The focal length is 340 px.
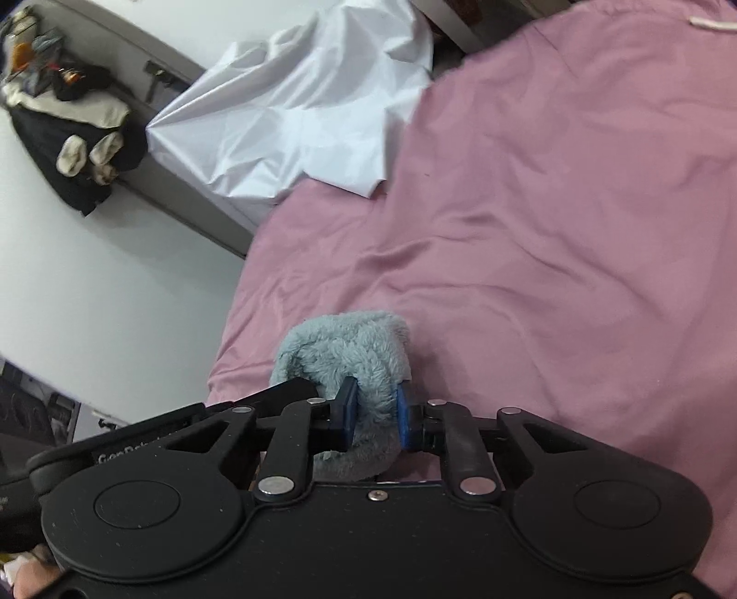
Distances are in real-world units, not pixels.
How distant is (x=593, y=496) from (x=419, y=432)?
0.056 meters

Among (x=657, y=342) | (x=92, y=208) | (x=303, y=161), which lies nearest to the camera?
(x=657, y=342)

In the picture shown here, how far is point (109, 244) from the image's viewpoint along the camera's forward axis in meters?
1.124

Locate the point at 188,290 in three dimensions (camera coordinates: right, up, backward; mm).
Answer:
(-853, 61, -1387)

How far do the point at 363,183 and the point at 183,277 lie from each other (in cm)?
133.8

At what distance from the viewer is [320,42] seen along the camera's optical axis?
59.2 cm

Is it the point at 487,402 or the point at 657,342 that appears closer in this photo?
the point at 657,342

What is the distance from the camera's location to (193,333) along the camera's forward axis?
1356 mm

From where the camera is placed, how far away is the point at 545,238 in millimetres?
176

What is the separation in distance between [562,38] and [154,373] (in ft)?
5.114

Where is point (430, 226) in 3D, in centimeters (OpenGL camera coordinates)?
(4.2, 6.2, -26.7)

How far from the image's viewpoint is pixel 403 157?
1.076 ft

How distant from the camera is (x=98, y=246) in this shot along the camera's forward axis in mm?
1080

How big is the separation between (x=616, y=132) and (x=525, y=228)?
0.099m

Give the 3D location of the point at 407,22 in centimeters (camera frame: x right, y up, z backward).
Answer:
(4.6, 43.3, -39.7)

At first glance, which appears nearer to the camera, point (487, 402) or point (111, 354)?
point (487, 402)

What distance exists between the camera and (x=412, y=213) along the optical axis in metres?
0.288

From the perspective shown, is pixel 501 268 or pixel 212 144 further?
pixel 212 144

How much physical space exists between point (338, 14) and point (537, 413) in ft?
2.080

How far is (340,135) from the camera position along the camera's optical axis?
0.503 m

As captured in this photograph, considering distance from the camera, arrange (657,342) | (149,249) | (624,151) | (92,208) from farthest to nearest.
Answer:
1. (149,249)
2. (92,208)
3. (624,151)
4. (657,342)

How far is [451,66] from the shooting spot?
44.9 centimetres

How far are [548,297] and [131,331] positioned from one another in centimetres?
147.5
